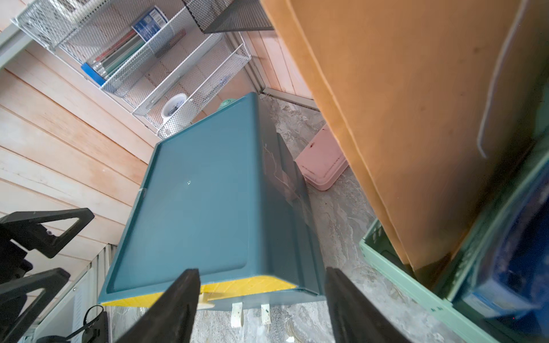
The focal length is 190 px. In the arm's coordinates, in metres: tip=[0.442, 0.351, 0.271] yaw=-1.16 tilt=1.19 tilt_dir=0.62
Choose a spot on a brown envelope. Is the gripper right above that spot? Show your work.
Brown envelope: at (415, 118)
Spot straight below the gripper: (287, 288)
Gap right in the image ≈ 0.096 m
Gap up in the image ≈ 0.076 m
Image right, in the arm's axes = (cos(yaw), sin(yaw)) = (cos(-1.16), sin(-1.16)) = (0.399, -0.917)
Image up, in the arm's axes = (-sin(yaw), cos(yaw)) = (0.917, 0.399)
Move = gap right × image right + gap up × image up = 0.096 × (0.399, -0.917) + 0.076 × (0.917, 0.399) = (0.108, -0.058) m
New position = tip + move = (0.442, 0.351) + (0.108, -0.058) = (0.550, 0.293) m
Distance to move = √(0.108² + (-0.058)²) = 0.123 m
Lined up (within 0.02 m)? 0.123 ≥ 0.02, so no
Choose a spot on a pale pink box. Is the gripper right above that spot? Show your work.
Pale pink box: at (322, 162)
Spot straight below the gripper: (287, 288)
Gap right in the image ≈ 0.018 m
Gap up in the image ≈ 0.228 m
Image right, in the arm's axes = (cos(yaw), sin(yaw)) = (cos(-1.16), sin(-1.16)) = (0.399, -0.917)
Image up, in the arm's axes = (-sin(yaw), cos(yaw)) = (0.917, 0.399)
Move = gap right × image right + gap up × image up = 0.018 × (0.399, -0.917) + 0.228 × (0.917, 0.399) = (0.216, 0.074) m
New position = tip + move = (0.442, 0.351) + (0.216, 0.074) = (0.658, 0.425) m
Distance to move = √(0.216² + 0.074²) = 0.228 m
Lined up (within 0.02 m)? 0.228 ≥ 0.02, so no
